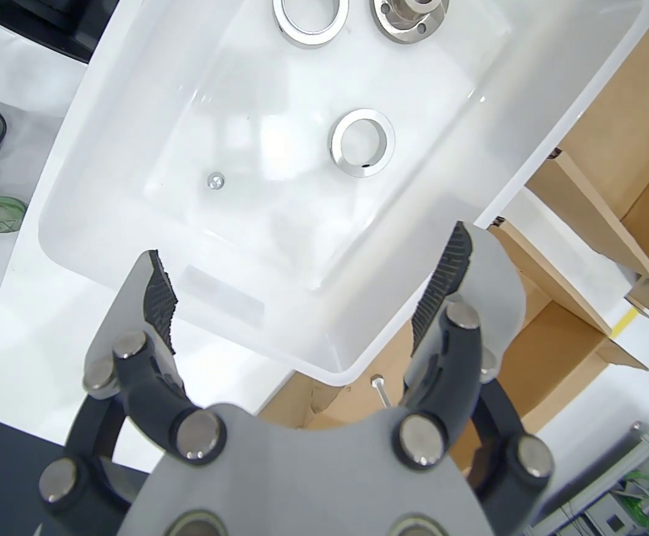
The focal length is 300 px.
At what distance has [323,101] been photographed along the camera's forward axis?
8.15 inches

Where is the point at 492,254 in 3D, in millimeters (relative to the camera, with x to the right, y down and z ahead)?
(54, -4, 97)

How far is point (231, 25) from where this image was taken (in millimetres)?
174

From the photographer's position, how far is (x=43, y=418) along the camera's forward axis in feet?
0.986

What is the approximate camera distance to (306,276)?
27.4cm

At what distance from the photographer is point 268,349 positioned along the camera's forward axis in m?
0.190

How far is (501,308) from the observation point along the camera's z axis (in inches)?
3.53

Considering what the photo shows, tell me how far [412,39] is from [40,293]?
360mm

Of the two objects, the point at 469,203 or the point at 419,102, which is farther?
the point at 419,102

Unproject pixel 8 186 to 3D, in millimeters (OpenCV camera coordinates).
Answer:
(-943, -235, 775)

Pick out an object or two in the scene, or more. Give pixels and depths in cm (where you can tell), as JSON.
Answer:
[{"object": "ring", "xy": [363, 142]}, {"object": "flange", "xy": [411, 0], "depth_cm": 16.6}, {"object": "small screw", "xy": [215, 180], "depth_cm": 21.6}]

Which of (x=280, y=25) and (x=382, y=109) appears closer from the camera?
(x=280, y=25)

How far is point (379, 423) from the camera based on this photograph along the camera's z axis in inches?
2.52

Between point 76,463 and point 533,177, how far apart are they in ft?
1.036

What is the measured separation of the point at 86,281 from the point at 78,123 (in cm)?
12.9

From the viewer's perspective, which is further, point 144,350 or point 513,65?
point 513,65

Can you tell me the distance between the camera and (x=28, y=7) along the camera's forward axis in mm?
414

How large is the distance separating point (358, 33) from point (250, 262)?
0.648ft
